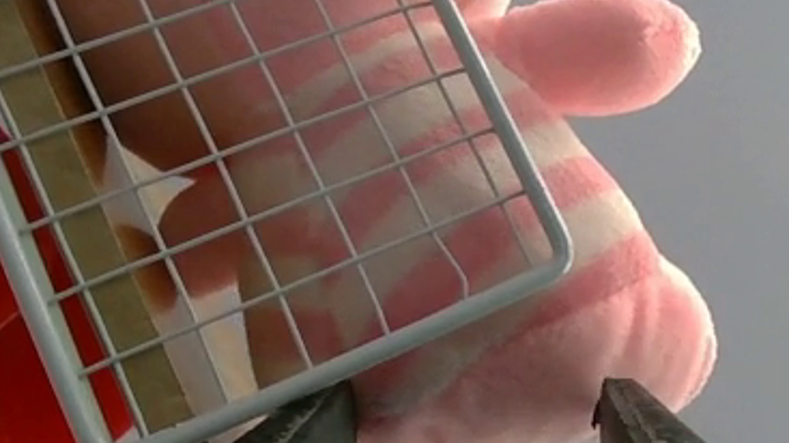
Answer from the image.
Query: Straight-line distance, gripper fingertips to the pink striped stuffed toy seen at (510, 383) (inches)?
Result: 0.5
